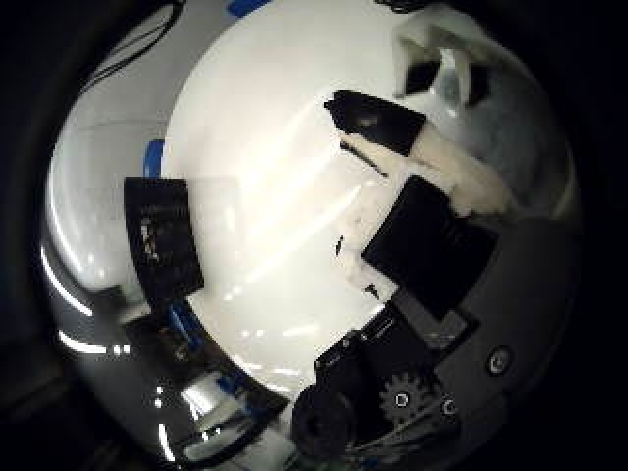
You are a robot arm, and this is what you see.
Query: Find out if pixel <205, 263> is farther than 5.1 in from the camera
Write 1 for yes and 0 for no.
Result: 1
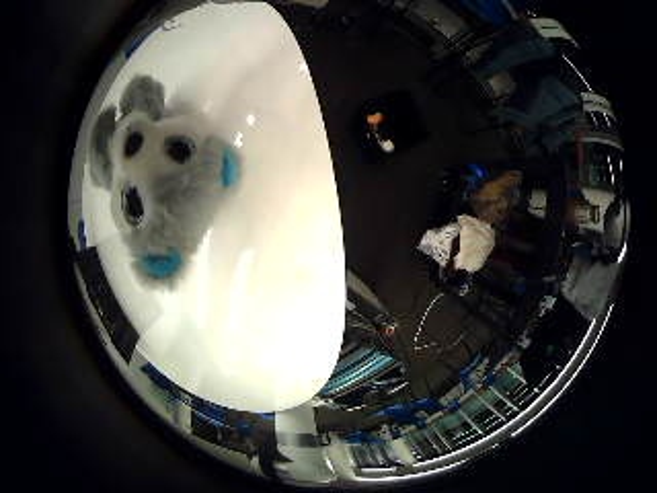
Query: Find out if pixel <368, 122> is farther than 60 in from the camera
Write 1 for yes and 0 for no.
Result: 0
